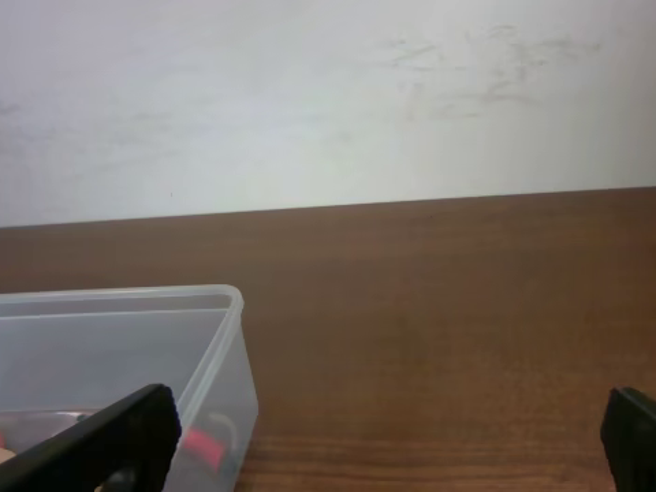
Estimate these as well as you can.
Input: How far forward is the container seen at (59, 350), measured from the fingertips along where the gripper points?
Output: around 7.0 inches
Input: What lateral offset do the fingertips have to make up to be aligned with the container seen at (59, 350)?
Output: left: 9.1 inches
